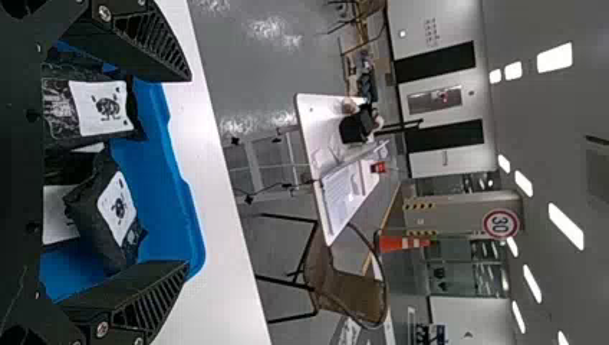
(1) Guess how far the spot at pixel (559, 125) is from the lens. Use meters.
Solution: 4.33
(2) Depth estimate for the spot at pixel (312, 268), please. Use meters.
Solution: 1.69
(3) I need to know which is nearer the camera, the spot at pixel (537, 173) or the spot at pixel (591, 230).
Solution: spot at pixel (591, 230)
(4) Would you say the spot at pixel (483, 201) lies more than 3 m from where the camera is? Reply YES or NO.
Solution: YES
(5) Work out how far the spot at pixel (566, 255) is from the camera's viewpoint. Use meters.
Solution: 4.63
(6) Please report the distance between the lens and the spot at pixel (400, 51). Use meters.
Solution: 8.02
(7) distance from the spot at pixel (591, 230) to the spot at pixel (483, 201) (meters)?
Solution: 3.47
